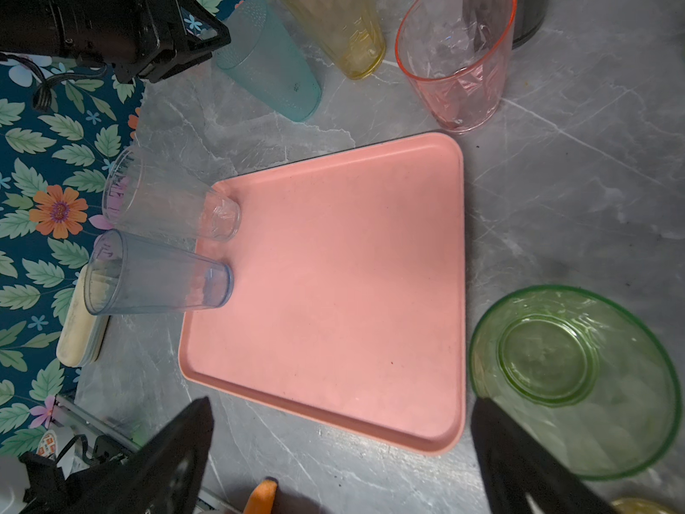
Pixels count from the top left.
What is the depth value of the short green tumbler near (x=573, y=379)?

0.213 meters.

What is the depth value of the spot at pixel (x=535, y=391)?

0.222 meters.

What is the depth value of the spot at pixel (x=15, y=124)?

0.530 meters.

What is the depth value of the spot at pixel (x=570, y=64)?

0.249 meters.

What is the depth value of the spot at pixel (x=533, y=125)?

0.254 meters.

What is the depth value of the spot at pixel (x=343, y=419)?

0.287 meters.

